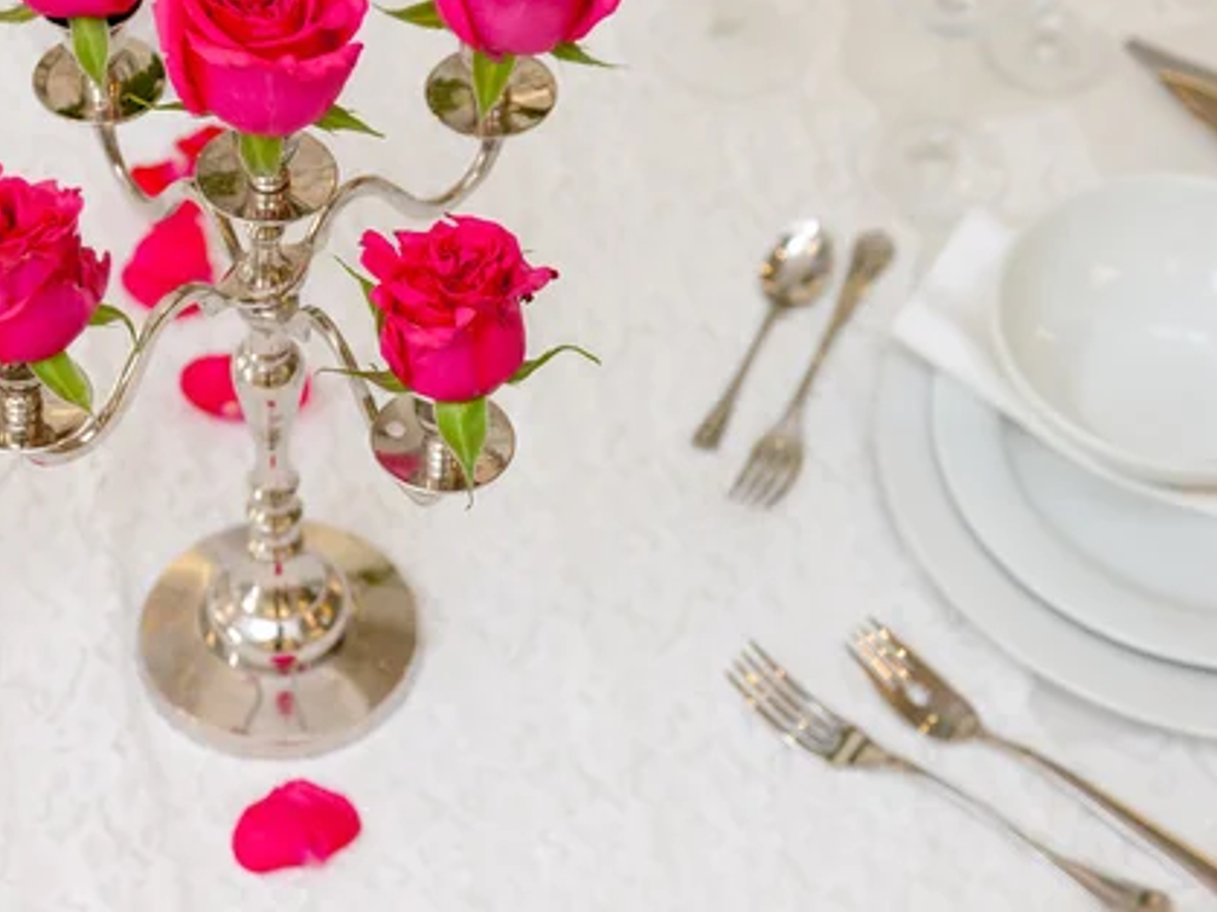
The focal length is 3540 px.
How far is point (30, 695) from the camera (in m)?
1.280
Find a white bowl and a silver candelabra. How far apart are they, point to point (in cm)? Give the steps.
White bowl: pixel (1183, 329), depth ≈ 140.1 cm
Silver candelabra: pixel (274, 570), depth ≈ 129.1 cm
Offset in the image plane ≈ 35.8 cm
Depth offset = 140.1 − 129.1 = 11.0 cm
Straight-line distance = √(offset in the image plane² + depth offset²) = √(35.8² + 11.0²) = 37.5 cm
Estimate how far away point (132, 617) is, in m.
1.307
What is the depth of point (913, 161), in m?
1.486
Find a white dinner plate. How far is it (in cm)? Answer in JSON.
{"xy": [1148, 678], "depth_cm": 128.7}
